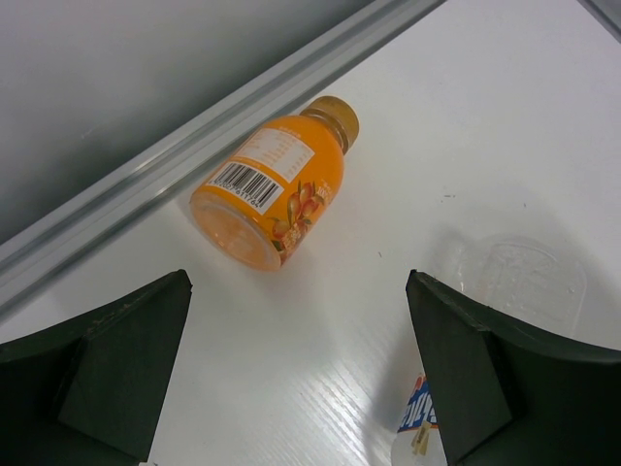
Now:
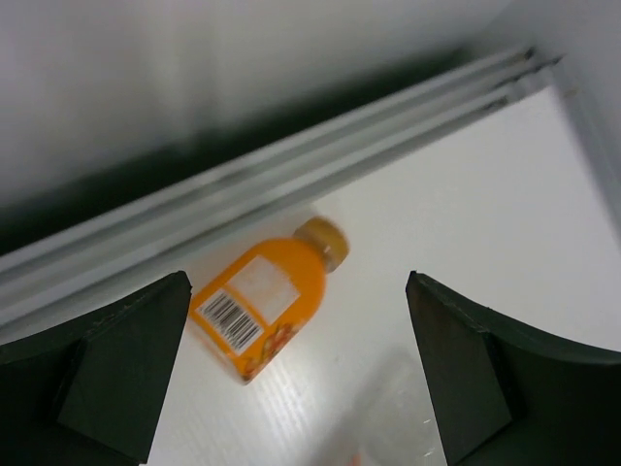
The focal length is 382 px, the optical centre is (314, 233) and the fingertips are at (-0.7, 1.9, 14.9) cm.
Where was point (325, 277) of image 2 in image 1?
[339, 149]
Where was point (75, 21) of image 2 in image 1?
out of view
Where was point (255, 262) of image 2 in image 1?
[259, 133]
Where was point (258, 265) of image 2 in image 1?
[263, 134]
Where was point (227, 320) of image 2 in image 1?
[241, 182]
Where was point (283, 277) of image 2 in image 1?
[292, 136]
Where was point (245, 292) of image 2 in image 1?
[254, 156]
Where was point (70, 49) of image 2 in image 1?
out of view
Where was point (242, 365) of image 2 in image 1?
[268, 227]
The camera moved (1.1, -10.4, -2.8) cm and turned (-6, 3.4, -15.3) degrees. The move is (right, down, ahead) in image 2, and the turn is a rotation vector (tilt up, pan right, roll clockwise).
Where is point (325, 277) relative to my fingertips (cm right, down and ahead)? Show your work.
In image 1: (339, 149)
Lens distortion: small
Corrected for the turn = (339, 149) rotated by (6, -3.4, 15.3) degrees = (344, 114)
Disparity in y = 114 - 277 = -163 px
Pixels from centre = 114 - 233 = -119 px
Depth = (focal length * move down - pixels from centre * move ahead) / disparity = (382 * (-10.4) - (-119) * (-2.8)) / (-163) = (-3972.8 - 333.2) / (-163) = -4306 / (-163) = 26.4 cm
Right of the camera = (x - centre x) * depth / focal length = (325 - 314) * 26.4 / 382 = 0.8 cm
Down from the camera = (y - centre y) * depth / focal length = (277 - 233) * 26.4 / 382 = 3.0 cm
From the fingertips = (right, down, depth) - fingertips = (0.8, 3.0, 26.4) - (-0.7, 1.9, 14.9) = (1.5, 1.1, 11.5) cm
Is that point where the fingertips would close? no
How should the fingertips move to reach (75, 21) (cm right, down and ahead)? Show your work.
In image 1: out of view, so can't triangulate
Depth ~ 17.7 cm
Right of the camera = (x - centre x) * depth / focal length = (75 - 314) * 17.7 / 382 = -11.1 cm
Down from the camera = (y - centre y) * depth / focal length = (21 - 233) * 17.7 / 382 = -9.8 cm
From the fingertips = (right, down, depth) - fingertips = (-11.1, -9.8, 17.7) - (-0.7, 1.9, 14.9) = (-10.4, -11.7, 2.8) cm
Is that point where the fingertips would close? no
